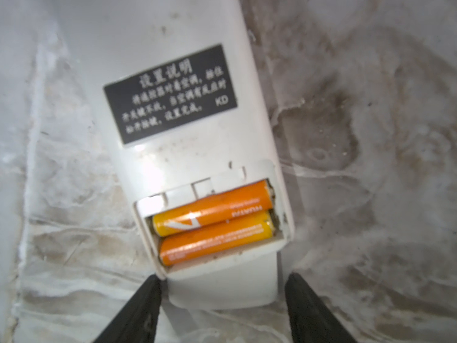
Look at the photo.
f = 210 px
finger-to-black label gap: 8 cm
